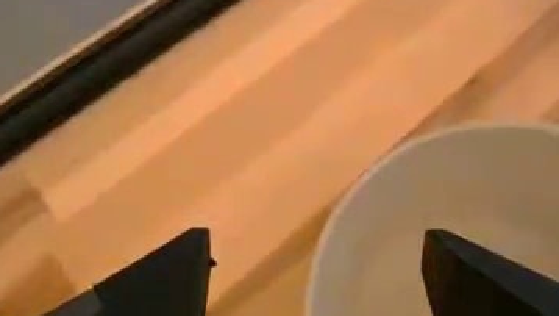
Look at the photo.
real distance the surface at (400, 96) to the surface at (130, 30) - 16.8cm
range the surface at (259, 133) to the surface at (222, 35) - 7.5cm
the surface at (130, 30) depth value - 31.0cm
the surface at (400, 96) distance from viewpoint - 29.9cm
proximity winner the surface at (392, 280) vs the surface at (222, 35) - the surface at (392, 280)
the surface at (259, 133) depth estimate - 29.0cm
